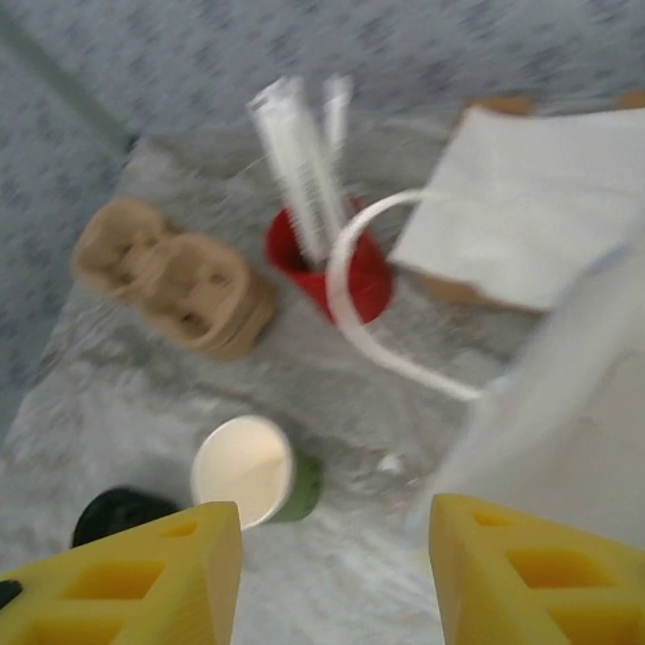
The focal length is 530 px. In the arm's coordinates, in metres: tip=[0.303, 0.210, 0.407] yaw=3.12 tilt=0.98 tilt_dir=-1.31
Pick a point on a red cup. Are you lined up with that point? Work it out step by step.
Red cup: at (370, 281)
Going straight down, the gripper lands at: (521, 576)
Offset right in the picture ~ -0.086 m
Offset up in the picture ~ 0.252 m
Picture right, in the arm's axes = (cos(yaw), sin(yaw)) = (cos(3.12), sin(3.12)) = (-1.000, 0.022)
Picture up, in the arm's axes = (-sin(yaw), cos(yaw)) = (-0.022, -1.000)
Move = offset right * picture right + offset up * picture up = -0.086 * (-1.000, 0.022) + 0.252 * (-0.022, -1.000) = (0.080, -0.254) m
Goal = tip + move = (0.303, 0.210) + (0.080, -0.254) = (0.383, -0.044) m
Length of the move = sqrt(0.080**2 + (-0.254)**2) = 0.266 m
Lined up (within 0.02 m)? 0.266 >= 0.02, so no
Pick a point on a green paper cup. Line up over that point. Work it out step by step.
Green paper cup: at (247, 464)
Going straight down, the gripper lands at: (521, 576)
Offset right in the picture ~ -0.221 m
Offset up in the picture ~ 0.099 m
Picture right, in the arm's axes = (cos(yaw), sin(yaw)) = (cos(3.12), sin(3.12)) = (-1.000, 0.022)
Picture up, in the arm's axes = (-sin(yaw), cos(yaw)) = (-0.022, -1.000)
Move = offset right * picture right + offset up * picture up = -0.221 * (-1.000, 0.022) + 0.099 * (-0.022, -1.000) = (0.219, -0.104) m
Goal = tip + move = (0.303, 0.210) + (0.219, -0.104) = (0.522, 0.106) m
Length of the move = sqrt(0.219**2 + (-0.104)**2) = 0.242 m
Lined up before the move (within 0.02 m)? 0.242 >= 0.02, so no
